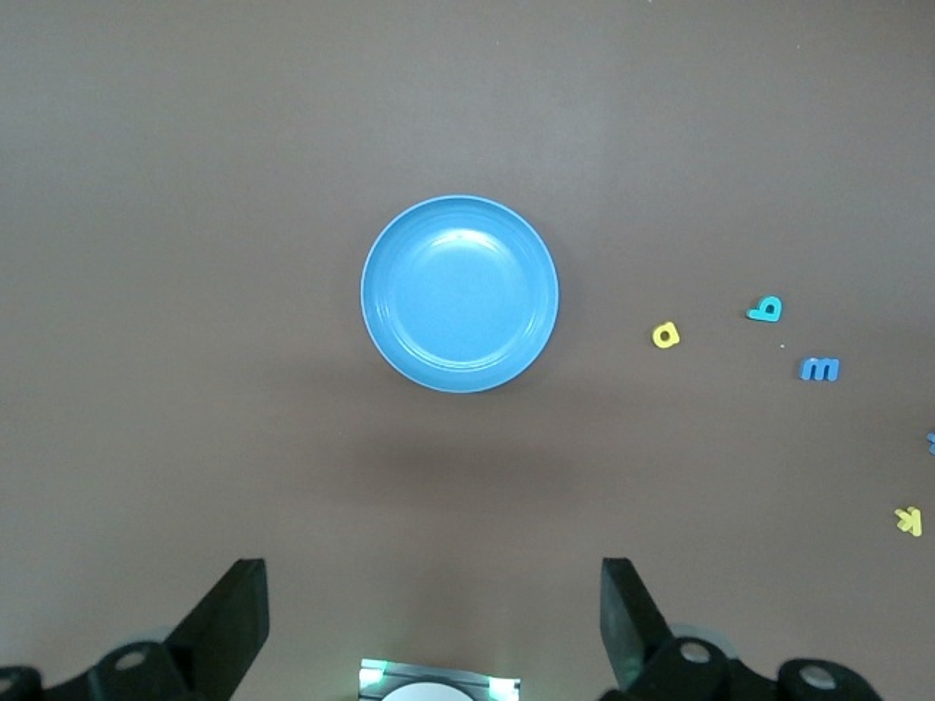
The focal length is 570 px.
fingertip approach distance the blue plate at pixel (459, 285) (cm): 43.0
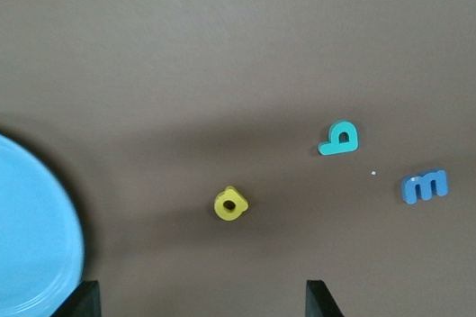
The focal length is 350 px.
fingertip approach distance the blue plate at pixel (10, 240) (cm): 12.6
